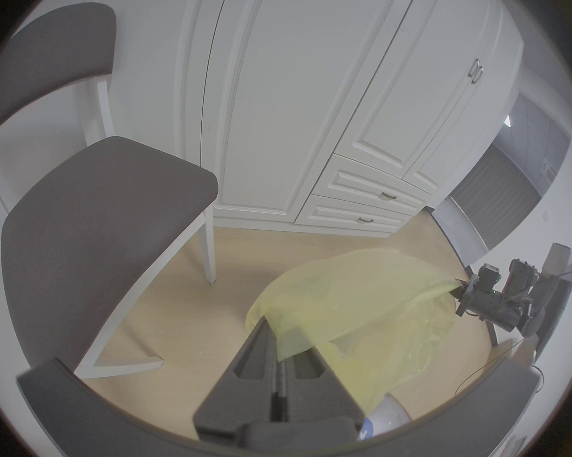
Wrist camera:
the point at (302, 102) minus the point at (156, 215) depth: 0.190 meters
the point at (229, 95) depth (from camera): 0.317 meters
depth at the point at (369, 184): 0.639 meters
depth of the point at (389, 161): 0.557 meters
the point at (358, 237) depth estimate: 1.001 meters
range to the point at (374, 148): 0.503 meters
